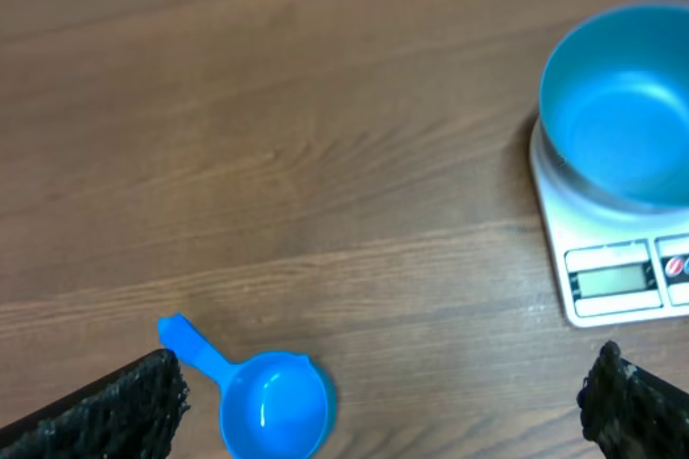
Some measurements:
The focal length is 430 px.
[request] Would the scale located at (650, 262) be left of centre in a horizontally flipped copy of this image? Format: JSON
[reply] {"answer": "yes"}
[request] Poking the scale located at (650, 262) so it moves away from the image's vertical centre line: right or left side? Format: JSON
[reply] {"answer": "left"}
